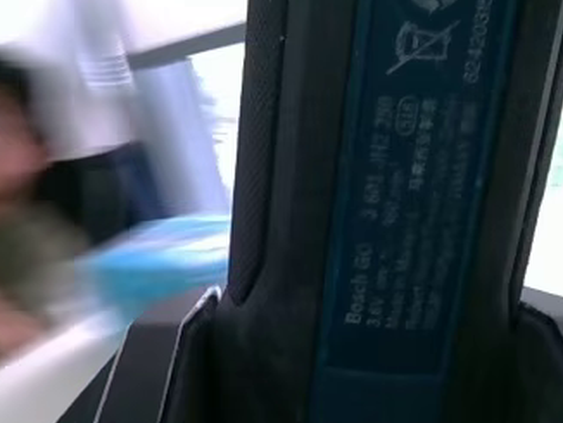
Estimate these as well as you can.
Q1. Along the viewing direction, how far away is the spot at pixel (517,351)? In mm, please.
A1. 75 millimetres

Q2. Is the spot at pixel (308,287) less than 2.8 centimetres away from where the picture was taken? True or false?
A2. false

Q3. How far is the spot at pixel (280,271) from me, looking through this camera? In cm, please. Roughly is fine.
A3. 7 centimetres

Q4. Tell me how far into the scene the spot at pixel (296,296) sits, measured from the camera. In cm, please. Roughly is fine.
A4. 7 centimetres

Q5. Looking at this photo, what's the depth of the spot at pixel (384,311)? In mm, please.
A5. 69 millimetres

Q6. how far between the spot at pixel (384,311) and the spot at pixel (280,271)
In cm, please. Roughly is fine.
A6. 1 centimetre

